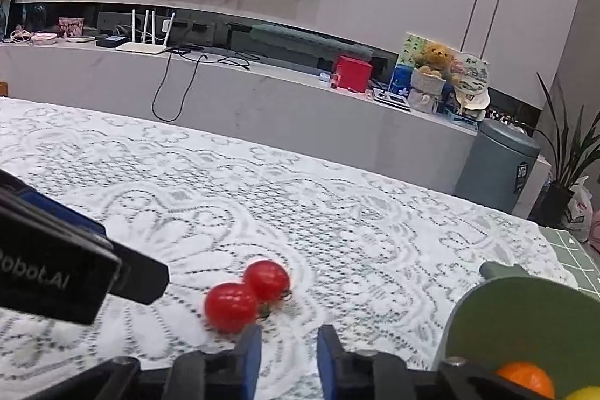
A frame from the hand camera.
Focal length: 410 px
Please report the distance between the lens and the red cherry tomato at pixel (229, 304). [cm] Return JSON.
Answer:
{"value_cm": 22.7}
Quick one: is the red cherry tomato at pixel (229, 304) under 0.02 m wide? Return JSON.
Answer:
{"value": false}
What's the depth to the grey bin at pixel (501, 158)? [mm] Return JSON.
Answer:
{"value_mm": 1257}
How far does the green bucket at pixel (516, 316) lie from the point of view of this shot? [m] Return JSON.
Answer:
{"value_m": 0.205}
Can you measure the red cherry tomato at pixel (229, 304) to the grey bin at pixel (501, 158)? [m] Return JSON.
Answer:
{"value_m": 1.327}
